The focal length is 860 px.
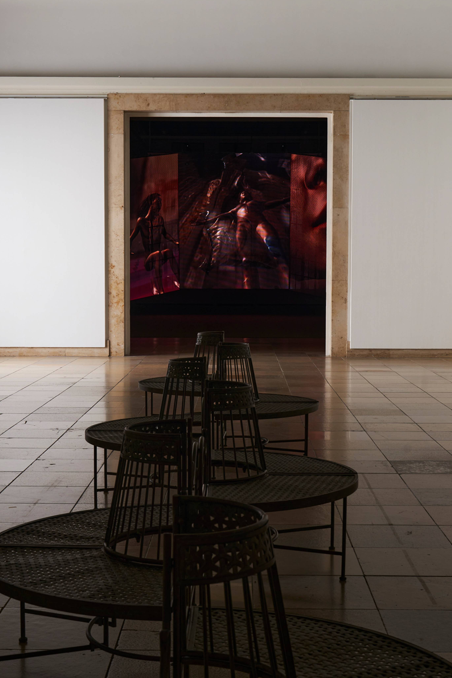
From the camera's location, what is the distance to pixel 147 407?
8.22 metres

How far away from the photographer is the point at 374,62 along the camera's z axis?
45.9 feet

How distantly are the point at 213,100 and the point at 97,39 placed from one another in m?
2.07

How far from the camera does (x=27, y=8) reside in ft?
44.6

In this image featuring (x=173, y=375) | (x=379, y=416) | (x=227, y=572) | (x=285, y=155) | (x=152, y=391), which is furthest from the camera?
(x=285, y=155)

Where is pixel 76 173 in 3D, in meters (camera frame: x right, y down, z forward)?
(-2.43, -2.69, 14.05)

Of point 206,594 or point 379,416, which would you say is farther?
point 379,416

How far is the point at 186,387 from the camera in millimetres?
6069

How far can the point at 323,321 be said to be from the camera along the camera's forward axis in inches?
779

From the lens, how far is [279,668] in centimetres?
252

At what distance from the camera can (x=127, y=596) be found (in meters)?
2.72

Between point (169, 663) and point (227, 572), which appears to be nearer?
point (227, 572)

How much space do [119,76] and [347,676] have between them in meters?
12.9

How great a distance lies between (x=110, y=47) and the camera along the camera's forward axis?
13.9 m

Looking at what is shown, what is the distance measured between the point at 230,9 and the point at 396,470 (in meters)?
9.57

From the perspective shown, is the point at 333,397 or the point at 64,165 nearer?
the point at 333,397

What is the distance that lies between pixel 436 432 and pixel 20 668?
5.39 meters

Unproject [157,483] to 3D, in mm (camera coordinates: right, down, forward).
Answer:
(-433, 918, 5462)

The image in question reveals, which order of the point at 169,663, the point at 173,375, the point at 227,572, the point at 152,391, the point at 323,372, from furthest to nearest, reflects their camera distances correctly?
the point at 323,372 > the point at 152,391 > the point at 173,375 > the point at 169,663 > the point at 227,572

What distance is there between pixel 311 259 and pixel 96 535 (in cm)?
1612

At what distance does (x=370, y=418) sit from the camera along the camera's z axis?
28.1ft

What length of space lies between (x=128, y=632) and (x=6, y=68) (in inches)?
482

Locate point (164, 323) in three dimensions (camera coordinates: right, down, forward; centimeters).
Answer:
(-140, -36, 1975)
